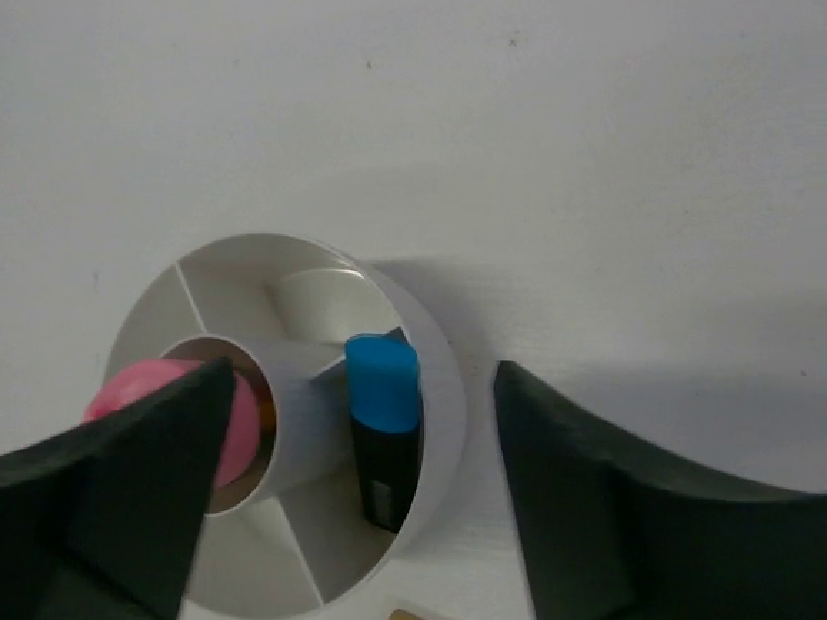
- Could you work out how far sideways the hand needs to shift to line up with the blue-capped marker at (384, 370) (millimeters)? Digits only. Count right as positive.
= +7
